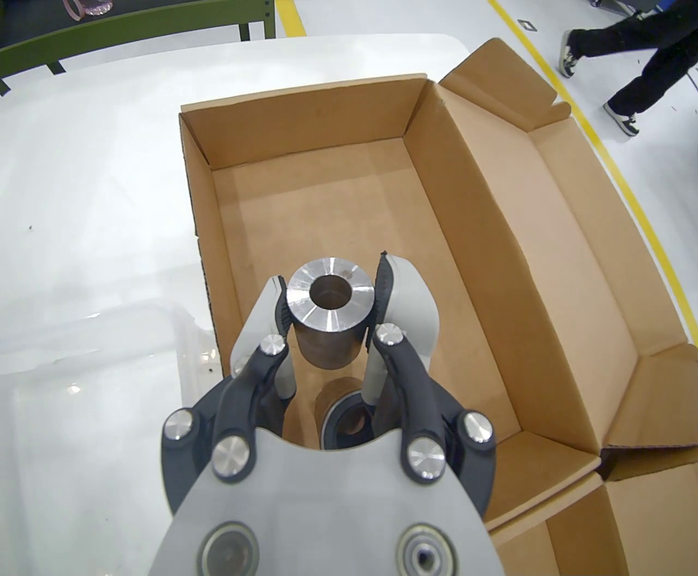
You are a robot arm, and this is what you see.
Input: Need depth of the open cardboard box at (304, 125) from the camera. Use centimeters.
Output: Approximately 22.9 cm
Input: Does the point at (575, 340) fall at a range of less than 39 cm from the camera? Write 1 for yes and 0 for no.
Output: 1
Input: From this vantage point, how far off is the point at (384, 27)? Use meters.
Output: Approximately 1.271 m
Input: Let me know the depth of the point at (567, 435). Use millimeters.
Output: Approximately 169 mm
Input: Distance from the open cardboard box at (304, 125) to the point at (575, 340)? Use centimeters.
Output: Approximately 27.3 cm
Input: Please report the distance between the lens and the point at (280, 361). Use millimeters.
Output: Approximately 86 mm
